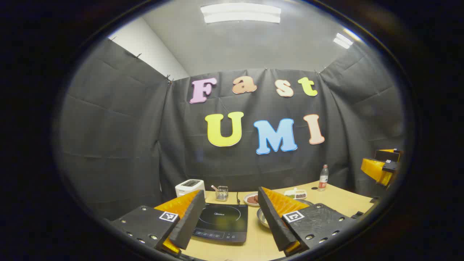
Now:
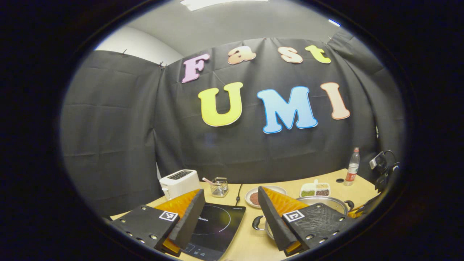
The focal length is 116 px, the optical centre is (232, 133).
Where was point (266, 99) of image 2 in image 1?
[260, 128]
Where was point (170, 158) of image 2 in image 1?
[174, 169]
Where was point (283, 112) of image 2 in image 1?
[272, 138]
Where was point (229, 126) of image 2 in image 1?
[230, 147]
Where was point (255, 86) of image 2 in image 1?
[253, 115]
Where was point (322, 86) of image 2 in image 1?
[304, 118]
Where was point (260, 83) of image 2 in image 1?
[257, 113]
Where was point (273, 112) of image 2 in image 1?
[265, 138]
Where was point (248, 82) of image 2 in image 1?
[248, 112]
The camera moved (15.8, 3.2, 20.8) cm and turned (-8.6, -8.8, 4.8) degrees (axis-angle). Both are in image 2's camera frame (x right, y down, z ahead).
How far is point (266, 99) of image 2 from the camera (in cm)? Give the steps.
Match in image 1: (260, 128)
Lens distortion: too large to triangulate
Estimated depth ~ 72.0 cm
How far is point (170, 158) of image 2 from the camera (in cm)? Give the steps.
Match in image 1: (174, 169)
Lens distortion: too large to triangulate
Estimated depth ~ 89.5 cm
